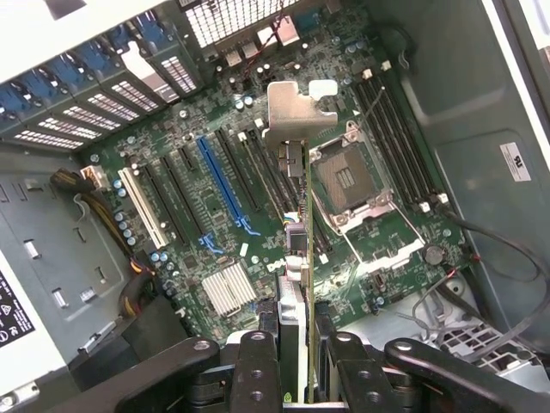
Q: What's the grasp width for the small ribbed silver heat sink at (x=228, y=288)? I need it in centimetres.
A: Around 4.2 cm, I'd say.
Q: Range to the motherboard at (x=215, y=215)? I need it in centimetres.
A: I'd say 34.7 cm.
Q: How far apart are the processor socket at (x=348, y=185) and the white sticker at (x=514, y=161) in real space, point to point? I need it in centimetres.
A: Somewhere around 14.3 cm.
Q: Depth to the processor socket at (x=348, y=185), please. I need it in centimetres.
A: 34.7 cm, roughly.
Q: Work out how far the small ribbed silver heat sink at (x=228, y=288) is from the camera's viewpoint. I need it in centimetres.
A: I'd say 34.8 cm.
